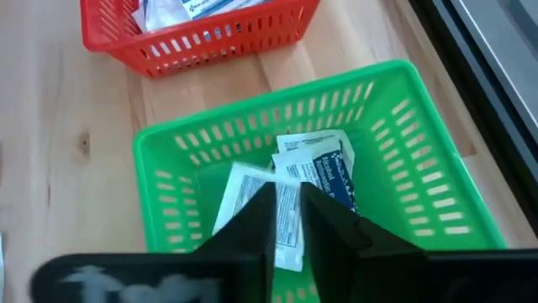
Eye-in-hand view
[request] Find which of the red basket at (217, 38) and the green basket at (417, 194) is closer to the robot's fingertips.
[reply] the green basket
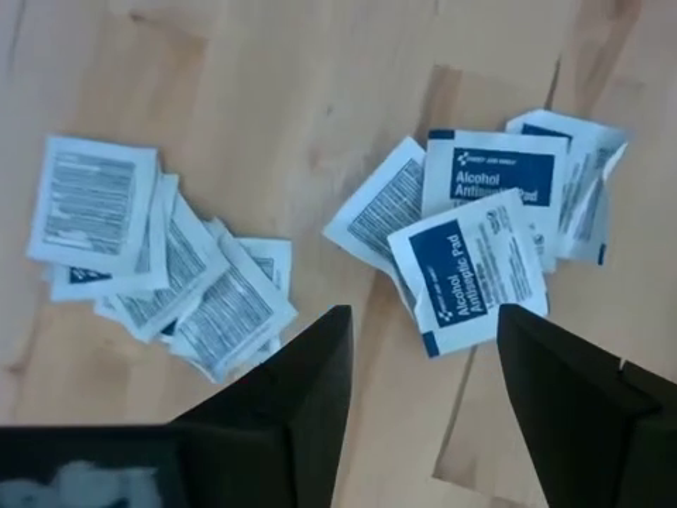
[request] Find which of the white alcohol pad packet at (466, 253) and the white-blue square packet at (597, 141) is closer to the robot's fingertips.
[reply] the white alcohol pad packet
